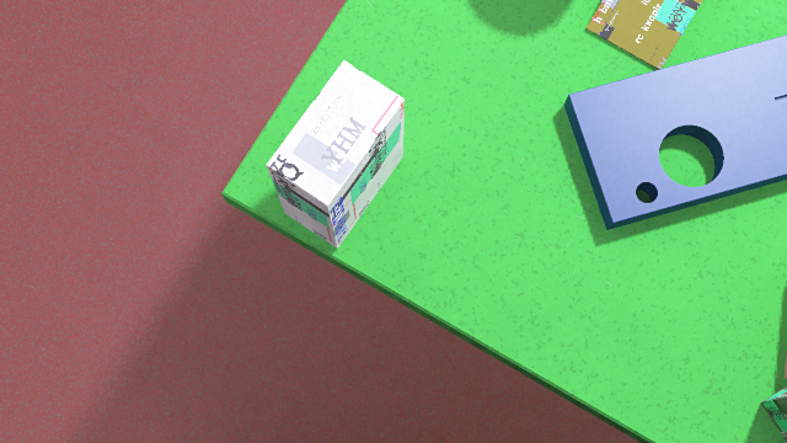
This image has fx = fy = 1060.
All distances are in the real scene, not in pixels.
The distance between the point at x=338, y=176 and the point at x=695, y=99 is 31 cm.
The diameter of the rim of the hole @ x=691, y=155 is 5 cm.
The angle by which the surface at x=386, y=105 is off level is 0 degrees.
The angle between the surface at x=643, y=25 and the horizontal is 24 degrees.
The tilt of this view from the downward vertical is 14 degrees.
